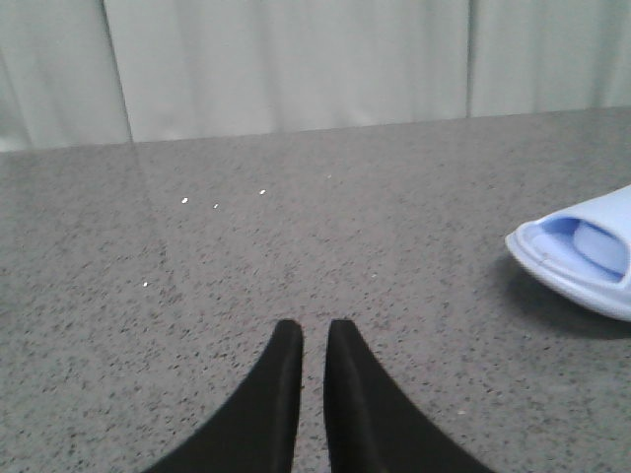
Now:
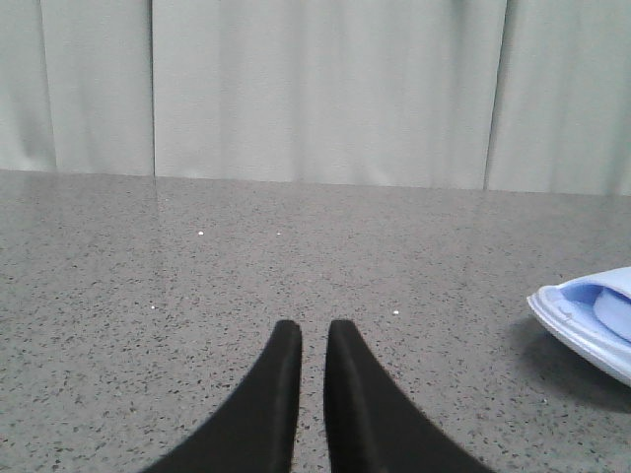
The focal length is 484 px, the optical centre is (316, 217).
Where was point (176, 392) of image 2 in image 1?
[177, 367]
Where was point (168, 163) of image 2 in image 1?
[143, 126]
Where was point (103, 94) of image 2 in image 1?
[64, 62]
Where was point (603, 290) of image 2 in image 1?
[581, 222]
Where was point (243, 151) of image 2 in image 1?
[218, 106]
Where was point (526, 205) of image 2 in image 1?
[510, 130]
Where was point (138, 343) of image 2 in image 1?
[135, 322]
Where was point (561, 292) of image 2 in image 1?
[540, 226]
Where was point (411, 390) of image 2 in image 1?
[399, 339]
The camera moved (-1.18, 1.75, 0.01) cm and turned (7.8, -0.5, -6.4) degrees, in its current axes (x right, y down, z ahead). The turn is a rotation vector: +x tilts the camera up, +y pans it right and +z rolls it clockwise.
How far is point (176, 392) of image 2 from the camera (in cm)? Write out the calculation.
In image 1: (177, 367)
Lens distortion: small
Without the rotation = (177, 367) rotated by (-7.8, 0.5, 6.4) degrees = (154, 425)
Disparity in y = 425 - 392 = 33 px
Pixels from centre = 425 - 217 = 208 px
Depth = (focal length · move down - pixels from centre · move ahead) / disparity = (484 · 1.75 - 208 · 0.01) / 33 = (847 - 2.08) / 33 = 844.92 / 33 = 25.6 cm
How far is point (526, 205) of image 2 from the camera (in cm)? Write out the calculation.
In image 1: (510, 130)
Lens distortion: small
Without the rotation = (510, 130) rotated by (-7.8, 0.5, 6.4) degrees = (517, 219)
Disparity in y = 219 - 205 = 14 px
Pixels from centre = 219 - 217 = 2 px
Depth = (focal length · move down - pixels from centre · move ahead) / disparity = (484 · 1.75 - 2 · 0.01) / 14 = (847 - 0.02) / 14 = 846.98 / 14 = 60.5 cm
